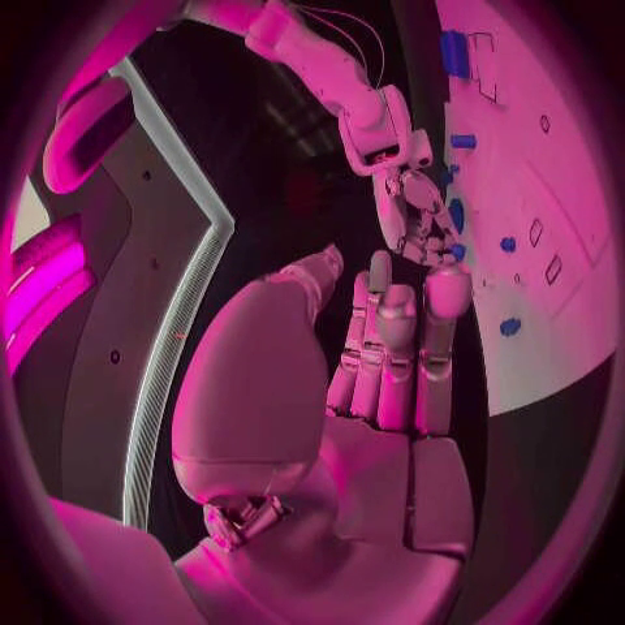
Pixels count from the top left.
Prompt: 8.3 feet: is the surface at [218, 193] farther than that from the camera?
Response: no

Prompt: What's the camera depth reading for the surface at [194, 274]? (Unit: feet)
Response: I'd estimate 4.3 feet.

Prompt: Which is farther from the spot the photo was taken from, the surface at [224, 225] or the surface at [172, 238]?
Response: It's the surface at [224, 225].

Prompt: The surface at [207, 277] is how far from the camera? (Unit: feet)
Response: That's 4.6 feet.

